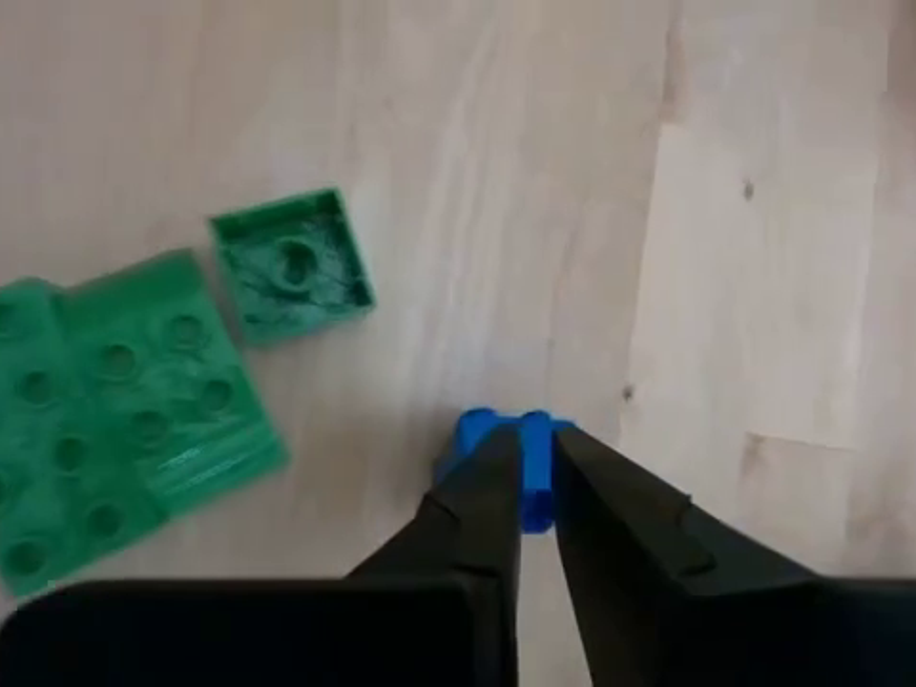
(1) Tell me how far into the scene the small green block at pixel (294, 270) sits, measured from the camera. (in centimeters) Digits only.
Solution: 15.2
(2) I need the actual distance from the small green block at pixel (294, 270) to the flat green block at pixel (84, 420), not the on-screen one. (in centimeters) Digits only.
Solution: 5.7
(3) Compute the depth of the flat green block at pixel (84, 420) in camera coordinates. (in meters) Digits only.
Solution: 0.135
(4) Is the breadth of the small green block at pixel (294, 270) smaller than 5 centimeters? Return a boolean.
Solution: true
